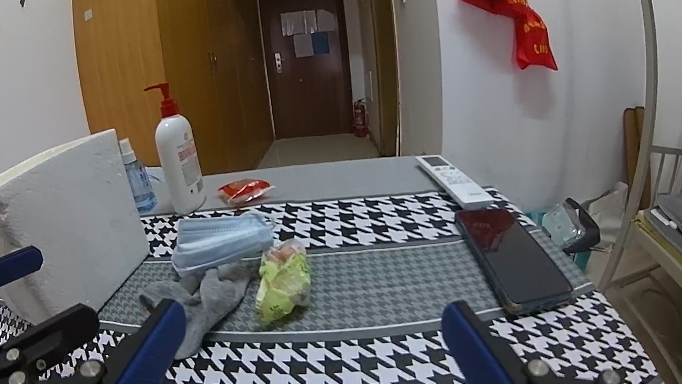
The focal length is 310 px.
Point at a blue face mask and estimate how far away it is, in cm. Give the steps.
Pixel: (222, 242)
Endpoints: (215, 217), (226, 263)
Span in the image = sqrt((226 - 215)^2 + (263 - 217)^2) = 47 px
Real span: about 4.2 cm
Distance from the camera = focal length * real span / span in the image = 310 * 4.2 / 47 = 27.7 cm
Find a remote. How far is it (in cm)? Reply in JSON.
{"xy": [455, 180], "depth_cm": 39.9}
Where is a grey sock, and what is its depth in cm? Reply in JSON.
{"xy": [207, 300], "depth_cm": 22.2}
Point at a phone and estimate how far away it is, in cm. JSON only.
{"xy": [514, 258], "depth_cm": 24.8}
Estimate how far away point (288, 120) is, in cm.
385.3
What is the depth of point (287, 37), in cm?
336.4
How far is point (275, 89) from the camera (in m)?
3.677
